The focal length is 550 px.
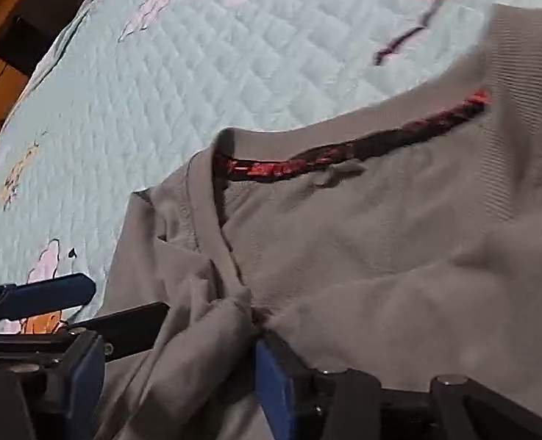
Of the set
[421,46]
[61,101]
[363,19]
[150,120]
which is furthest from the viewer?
[61,101]

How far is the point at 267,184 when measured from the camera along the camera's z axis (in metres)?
0.215

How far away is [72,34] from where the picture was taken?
33.54 inches

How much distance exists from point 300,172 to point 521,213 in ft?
0.315

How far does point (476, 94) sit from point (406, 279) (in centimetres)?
6.2

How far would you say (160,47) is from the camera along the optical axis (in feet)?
1.427

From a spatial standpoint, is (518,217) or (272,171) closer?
(518,217)

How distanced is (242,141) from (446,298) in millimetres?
139

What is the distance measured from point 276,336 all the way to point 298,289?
0.023 metres

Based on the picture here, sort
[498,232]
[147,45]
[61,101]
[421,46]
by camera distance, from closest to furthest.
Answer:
[498,232] < [421,46] < [147,45] < [61,101]

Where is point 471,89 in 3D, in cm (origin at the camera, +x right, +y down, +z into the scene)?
(6.1, -3.8, 15.5)

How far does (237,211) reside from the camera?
0.219 metres

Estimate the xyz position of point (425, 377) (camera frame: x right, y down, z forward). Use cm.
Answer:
(3.6, 3.6, 11.9)

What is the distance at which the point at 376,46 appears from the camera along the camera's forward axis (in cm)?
21.2

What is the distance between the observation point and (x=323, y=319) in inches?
5.80

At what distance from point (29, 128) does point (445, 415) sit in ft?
2.462

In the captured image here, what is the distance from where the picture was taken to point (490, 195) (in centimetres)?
13.0

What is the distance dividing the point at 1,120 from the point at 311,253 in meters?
1.561

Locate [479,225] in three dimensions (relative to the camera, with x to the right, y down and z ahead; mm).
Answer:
(51, 1, 128)

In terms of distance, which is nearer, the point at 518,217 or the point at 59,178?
the point at 518,217

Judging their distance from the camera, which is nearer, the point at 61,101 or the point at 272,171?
the point at 272,171

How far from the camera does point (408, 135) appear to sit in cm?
16.8

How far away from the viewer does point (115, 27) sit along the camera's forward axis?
63.4cm
